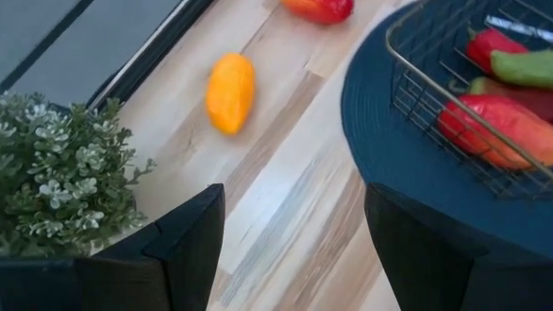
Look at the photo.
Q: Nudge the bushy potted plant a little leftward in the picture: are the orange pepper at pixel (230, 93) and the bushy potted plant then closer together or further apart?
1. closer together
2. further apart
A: 2. further apart
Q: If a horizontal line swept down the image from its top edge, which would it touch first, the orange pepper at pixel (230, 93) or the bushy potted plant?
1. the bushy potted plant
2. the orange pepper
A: 2. the orange pepper
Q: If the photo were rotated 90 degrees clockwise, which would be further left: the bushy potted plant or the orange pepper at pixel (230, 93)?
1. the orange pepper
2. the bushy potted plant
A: 2. the bushy potted plant
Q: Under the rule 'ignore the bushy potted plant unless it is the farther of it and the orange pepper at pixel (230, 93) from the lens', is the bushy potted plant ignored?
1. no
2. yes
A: 2. yes
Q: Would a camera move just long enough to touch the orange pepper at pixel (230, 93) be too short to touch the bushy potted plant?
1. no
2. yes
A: 1. no
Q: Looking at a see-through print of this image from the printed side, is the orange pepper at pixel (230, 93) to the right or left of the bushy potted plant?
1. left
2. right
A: 2. right
